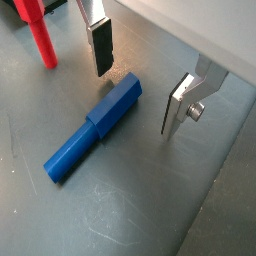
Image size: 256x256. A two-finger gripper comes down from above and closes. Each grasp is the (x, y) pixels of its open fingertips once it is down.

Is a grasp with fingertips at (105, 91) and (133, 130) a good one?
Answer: Yes

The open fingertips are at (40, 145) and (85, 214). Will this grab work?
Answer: No

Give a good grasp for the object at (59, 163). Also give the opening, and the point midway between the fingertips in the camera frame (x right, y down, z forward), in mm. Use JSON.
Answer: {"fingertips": [[86, 113], [114, 147]], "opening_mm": 40, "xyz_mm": [-24, 1, 144]}

